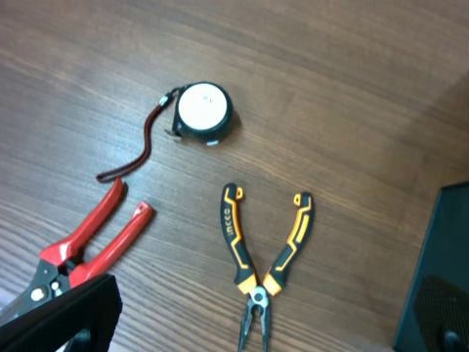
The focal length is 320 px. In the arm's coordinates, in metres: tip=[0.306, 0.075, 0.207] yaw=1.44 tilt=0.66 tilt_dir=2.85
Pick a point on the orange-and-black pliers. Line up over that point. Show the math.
Orange-and-black pliers: at (246, 279)
Going straight down, the gripper lands at: (240, 254)
Error right in the picture ≈ 0.006 m
Error up in the picture ≈ -0.021 m
Picture right, in the arm's axes = (cos(yaw), sin(yaw)) = (cos(1.44), sin(1.44)) = (0.130, 0.991)
Picture up, in the arm's axes = (-sin(yaw), cos(yaw)) = (-0.991, 0.130)
Move = error right × picture right + error up × picture up = 0.006 × (0.130, 0.991) + (-0.021) × (-0.991, 0.130) = (0.022, 0.003) m
Target = tip + move = (0.306, 0.075) + (0.022, 0.003) = (0.328, 0.078) m
Distance to move = √(0.022² + 0.003²) = 0.022 m
Already lined up (within 0.02 m)? 0.022 ≥ 0.02, so no
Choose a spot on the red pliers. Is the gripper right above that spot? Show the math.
Red pliers: at (62, 273)
Going straight down, the gripper lands at: (240, 254)
Error right in the picture ≈ -0.157 m
Error up in the picture ≈ -0.018 m
Picture right, in the arm's axes = (cos(yaw), sin(yaw)) = (cos(1.44), sin(1.44)) = (0.130, 0.991)
Picture up, in the arm's axes = (-sin(yaw), cos(yaw)) = (-0.991, 0.130)
Move = error right × picture right + error up × picture up = -0.157 × (0.130, 0.991) + (-0.018) × (-0.991, 0.130) = (-0.003, -0.158) m
Target = tip + move = (0.306, 0.075) + (-0.003, -0.158) = (0.303, -0.083) m
Distance to move = √((-0.003)² + (-0.158)²) = 0.158 m
Lined up (within 0.02 m)? 0.158 ≥ 0.02, so no
